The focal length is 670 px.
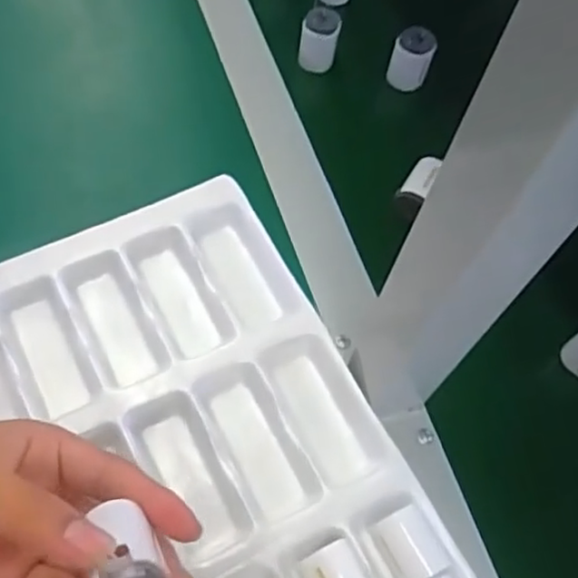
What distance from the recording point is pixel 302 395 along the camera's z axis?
41.6cm

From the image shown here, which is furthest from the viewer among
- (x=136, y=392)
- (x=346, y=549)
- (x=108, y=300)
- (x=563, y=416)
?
(x=563, y=416)

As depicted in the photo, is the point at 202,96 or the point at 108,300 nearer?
the point at 108,300

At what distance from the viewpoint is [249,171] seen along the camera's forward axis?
54.0cm

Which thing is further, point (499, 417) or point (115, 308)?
point (499, 417)

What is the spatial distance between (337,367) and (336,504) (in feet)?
0.27

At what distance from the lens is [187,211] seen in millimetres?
450

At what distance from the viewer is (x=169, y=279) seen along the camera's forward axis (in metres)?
0.45

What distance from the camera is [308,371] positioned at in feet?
1.37

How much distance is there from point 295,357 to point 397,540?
12.4 centimetres

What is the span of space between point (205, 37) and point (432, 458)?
0.37 m

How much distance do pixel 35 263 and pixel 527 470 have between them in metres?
0.40

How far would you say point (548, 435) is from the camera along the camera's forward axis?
534mm

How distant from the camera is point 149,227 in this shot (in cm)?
44.0

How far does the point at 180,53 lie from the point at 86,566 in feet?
1.43

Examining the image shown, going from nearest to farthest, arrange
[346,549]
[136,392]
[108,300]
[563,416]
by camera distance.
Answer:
[346,549] < [136,392] < [108,300] < [563,416]

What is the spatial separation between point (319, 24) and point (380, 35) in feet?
0.69

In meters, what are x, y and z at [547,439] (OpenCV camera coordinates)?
(0.201, 0.119, 0.534)

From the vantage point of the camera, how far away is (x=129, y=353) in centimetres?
43.3

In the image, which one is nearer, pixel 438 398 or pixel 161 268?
pixel 161 268

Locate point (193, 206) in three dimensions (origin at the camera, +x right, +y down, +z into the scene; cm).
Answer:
(-6.5, -5.5, 45.2)

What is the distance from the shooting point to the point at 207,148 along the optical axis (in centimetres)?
54.8

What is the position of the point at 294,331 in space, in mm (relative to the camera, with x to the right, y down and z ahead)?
(2, 27, 415)
